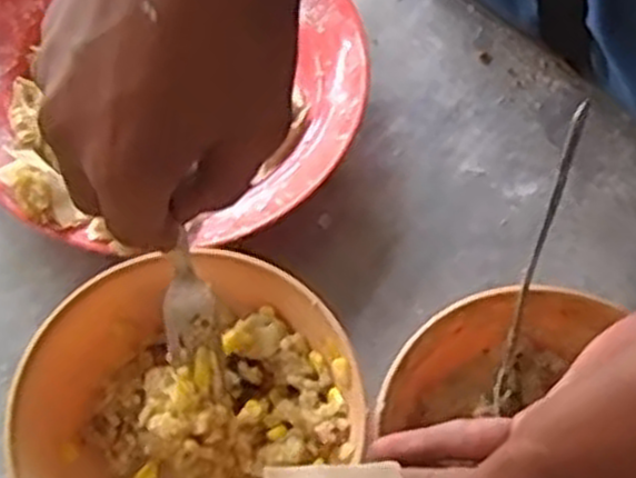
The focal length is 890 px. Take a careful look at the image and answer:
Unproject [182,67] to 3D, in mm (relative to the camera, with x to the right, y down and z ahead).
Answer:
(-39, -50, 256)

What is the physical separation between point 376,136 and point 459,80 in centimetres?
6.2

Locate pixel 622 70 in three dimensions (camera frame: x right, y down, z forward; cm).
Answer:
(14.0, -7.8, 41.9)

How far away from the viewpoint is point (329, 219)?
46.1 cm

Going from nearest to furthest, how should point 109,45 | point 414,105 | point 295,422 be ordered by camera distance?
point 109,45 < point 295,422 < point 414,105

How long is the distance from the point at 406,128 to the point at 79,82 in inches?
10.13

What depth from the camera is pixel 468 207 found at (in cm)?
47.2

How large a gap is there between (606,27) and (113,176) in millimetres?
252

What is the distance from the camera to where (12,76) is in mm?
471

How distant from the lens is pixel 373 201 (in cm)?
46.9

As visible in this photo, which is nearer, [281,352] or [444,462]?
[444,462]

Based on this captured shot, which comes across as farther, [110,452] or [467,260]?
[467,260]

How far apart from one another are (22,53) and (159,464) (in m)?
0.234

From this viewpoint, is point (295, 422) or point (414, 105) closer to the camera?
point (295, 422)

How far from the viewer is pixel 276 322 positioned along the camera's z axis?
0.406 m

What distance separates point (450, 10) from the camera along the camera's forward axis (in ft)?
1.739

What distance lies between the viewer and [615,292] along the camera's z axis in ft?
1.500

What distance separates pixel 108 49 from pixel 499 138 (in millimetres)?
284

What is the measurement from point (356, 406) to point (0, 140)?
0.228 meters

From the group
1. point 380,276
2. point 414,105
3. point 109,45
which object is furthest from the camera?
point 414,105

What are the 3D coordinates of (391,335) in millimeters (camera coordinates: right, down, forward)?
(36, 47, 439)

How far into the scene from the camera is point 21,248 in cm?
45.1

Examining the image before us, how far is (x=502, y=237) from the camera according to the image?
0.465 metres
